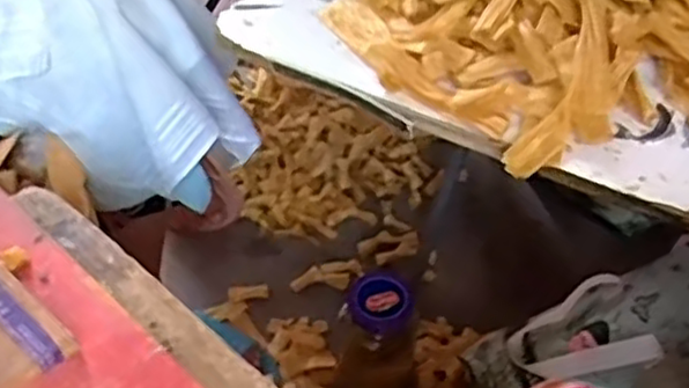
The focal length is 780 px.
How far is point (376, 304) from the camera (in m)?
0.829
